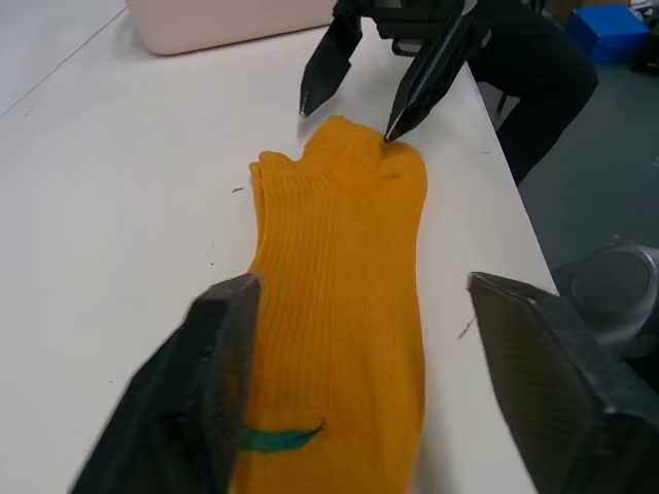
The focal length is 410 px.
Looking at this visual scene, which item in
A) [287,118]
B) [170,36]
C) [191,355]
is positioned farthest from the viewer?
[170,36]

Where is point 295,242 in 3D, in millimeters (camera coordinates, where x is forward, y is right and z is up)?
(198, -17, 2)

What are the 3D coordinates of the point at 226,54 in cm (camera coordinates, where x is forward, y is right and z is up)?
(38.3, -9.9, 18.3)

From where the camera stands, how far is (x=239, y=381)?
2.95 inches

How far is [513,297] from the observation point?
0.077 meters

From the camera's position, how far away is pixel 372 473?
4.98 inches

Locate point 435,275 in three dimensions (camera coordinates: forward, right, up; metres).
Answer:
(0.191, 0.050, -0.013)

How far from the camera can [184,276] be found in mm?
198

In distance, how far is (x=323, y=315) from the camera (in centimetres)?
16.6

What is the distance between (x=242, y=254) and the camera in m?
0.205

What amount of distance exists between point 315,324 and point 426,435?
0.188 feet

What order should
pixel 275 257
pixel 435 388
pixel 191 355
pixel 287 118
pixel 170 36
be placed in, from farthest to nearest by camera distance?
pixel 170 36 > pixel 287 118 > pixel 275 257 > pixel 435 388 > pixel 191 355

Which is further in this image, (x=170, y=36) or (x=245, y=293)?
(x=170, y=36)

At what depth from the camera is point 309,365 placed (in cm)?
15.0

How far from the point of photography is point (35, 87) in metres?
0.367

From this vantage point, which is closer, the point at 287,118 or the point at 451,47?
the point at 451,47

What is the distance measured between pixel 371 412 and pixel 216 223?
13.2 centimetres

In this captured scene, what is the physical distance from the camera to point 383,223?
20.7 cm

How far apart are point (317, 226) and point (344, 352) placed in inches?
2.83

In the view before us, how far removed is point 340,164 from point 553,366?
0.189 metres

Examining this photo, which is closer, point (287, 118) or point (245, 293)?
point (245, 293)

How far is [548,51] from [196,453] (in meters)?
1.014

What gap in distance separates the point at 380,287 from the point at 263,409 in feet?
0.225
